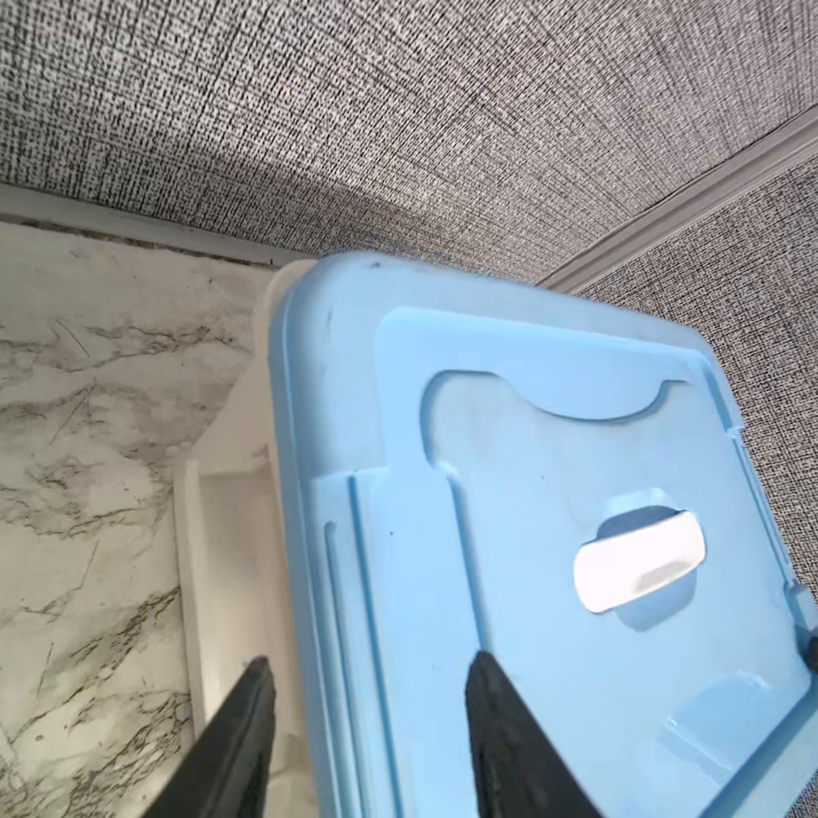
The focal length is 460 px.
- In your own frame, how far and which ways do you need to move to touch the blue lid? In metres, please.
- Roughly 0.052 meters right, 0.009 meters up and 0.091 meters forward.
